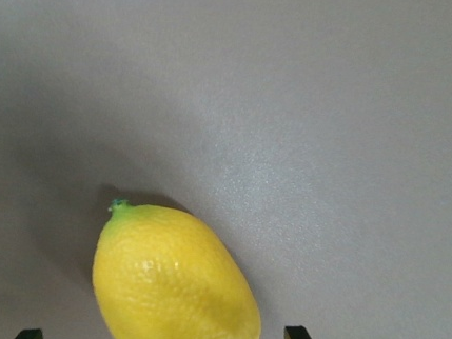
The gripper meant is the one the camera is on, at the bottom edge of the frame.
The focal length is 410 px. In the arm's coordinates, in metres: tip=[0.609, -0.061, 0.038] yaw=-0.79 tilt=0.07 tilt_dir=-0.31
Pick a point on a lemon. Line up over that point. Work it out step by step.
Lemon: at (174, 299)
Where the gripper would land: (165, 333)
Offset right in the image ≈ 0.003 m
Offset up in the image ≈ 0.018 m
Image right, in the arm's axes = (cos(yaw), sin(yaw)) = (cos(-0.79), sin(-0.79)) = (0.704, -0.710)
Image up, in the arm's axes = (-sin(yaw), cos(yaw)) = (0.710, 0.704)
Move = offset right × image right + offset up × image up = 0.003 × (0.704, -0.710) + 0.018 × (0.710, 0.704) = (0.015, 0.011) m
New position = tip + move = (0.609, -0.061) + (0.015, 0.011) = (0.624, -0.050) m
Length of the move = √(0.015² + 0.011²) = 0.019 m
Lined up before moving (within 0.02 m)? 0.019 < 0.02, so yes
